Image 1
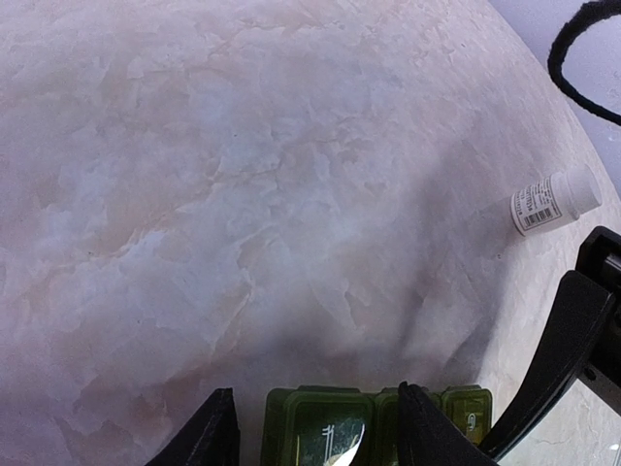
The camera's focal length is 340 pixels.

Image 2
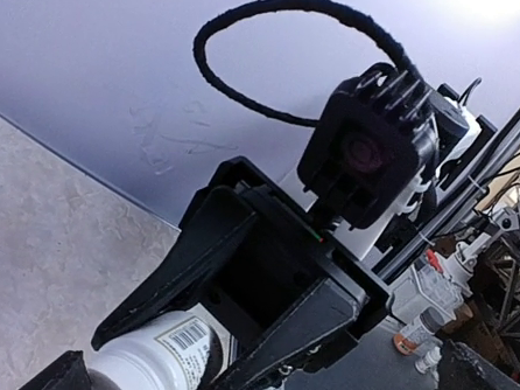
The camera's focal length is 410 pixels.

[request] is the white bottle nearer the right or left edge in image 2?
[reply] Left
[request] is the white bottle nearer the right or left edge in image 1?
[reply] Right
